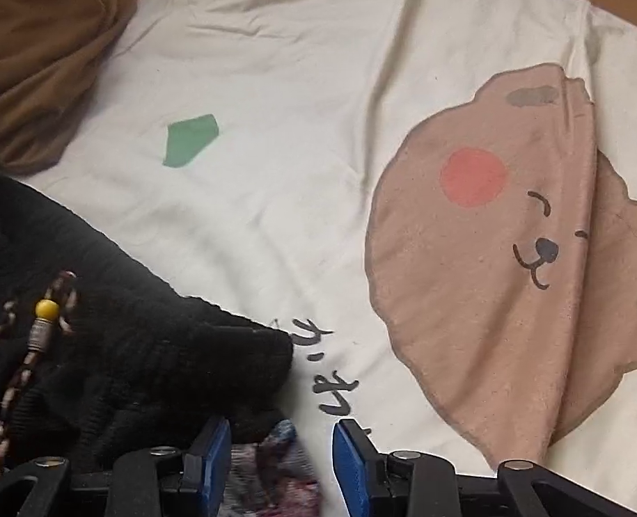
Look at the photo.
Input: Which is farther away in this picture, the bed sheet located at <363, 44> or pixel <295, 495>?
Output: The bed sheet located at <363, 44> is more distant.
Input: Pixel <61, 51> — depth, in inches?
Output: Somewhere near 15.2 in.
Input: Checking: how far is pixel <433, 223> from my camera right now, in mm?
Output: I'd estimate 247 mm.
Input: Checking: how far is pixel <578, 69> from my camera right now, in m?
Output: Around 0.281 m.
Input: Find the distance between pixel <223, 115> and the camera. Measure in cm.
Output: Somewhere near 34.0 cm.
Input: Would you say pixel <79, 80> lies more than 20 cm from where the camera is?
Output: Yes.
